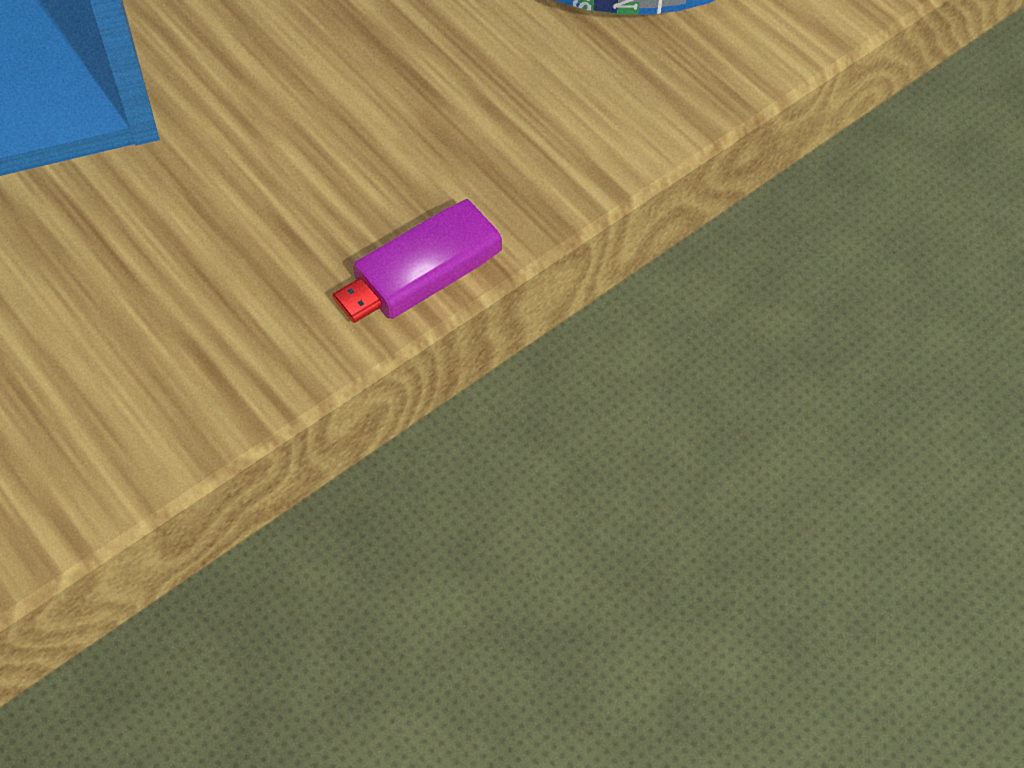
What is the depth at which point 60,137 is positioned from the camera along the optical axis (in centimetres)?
32.3

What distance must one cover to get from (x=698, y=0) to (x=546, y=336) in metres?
0.92

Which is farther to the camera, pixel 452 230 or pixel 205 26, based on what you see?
pixel 205 26

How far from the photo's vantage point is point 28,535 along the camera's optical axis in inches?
11.06

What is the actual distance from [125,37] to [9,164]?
0.04m

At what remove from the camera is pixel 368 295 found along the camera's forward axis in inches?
11.96

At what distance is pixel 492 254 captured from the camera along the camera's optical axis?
1.023ft

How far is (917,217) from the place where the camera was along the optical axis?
1329 mm

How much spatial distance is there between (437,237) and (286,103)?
0.182ft

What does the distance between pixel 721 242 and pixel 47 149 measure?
3.386ft

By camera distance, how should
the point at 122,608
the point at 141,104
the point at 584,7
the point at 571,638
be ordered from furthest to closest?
the point at 571,638 > the point at 584,7 > the point at 141,104 > the point at 122,608

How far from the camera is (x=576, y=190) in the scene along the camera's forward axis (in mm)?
324

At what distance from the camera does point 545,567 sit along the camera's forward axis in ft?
3.78

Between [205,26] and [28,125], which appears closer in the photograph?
[28,125]

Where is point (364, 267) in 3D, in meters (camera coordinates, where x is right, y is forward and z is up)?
(-0.030, 0.304, 0.024)

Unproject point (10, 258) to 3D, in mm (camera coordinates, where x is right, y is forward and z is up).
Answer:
(-105, 313, 26)

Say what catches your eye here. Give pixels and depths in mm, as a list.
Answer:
- plug (419, 262): 305 mm

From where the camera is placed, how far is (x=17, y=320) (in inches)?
12.03
